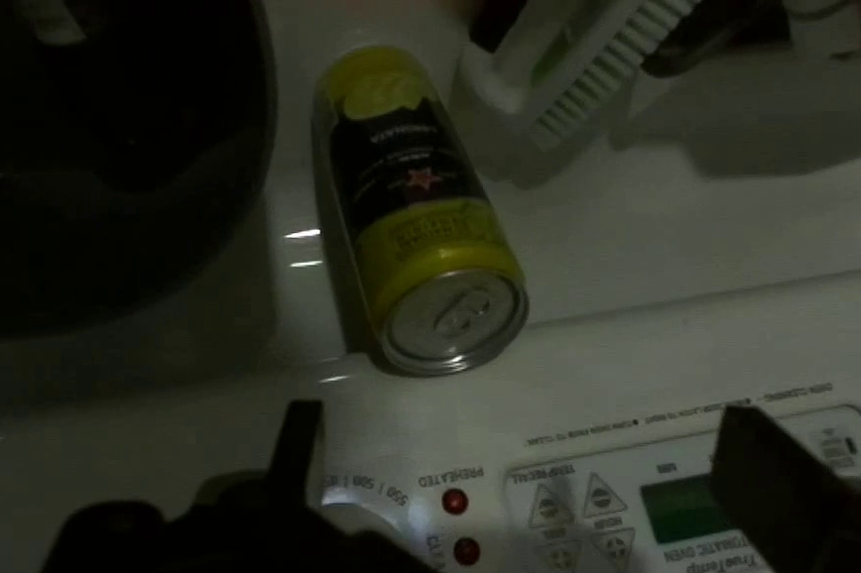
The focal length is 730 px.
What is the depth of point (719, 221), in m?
0.405
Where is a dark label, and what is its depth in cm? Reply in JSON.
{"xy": [398, 157], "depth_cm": 26.2}
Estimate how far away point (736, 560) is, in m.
0.257
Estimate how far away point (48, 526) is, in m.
0.248
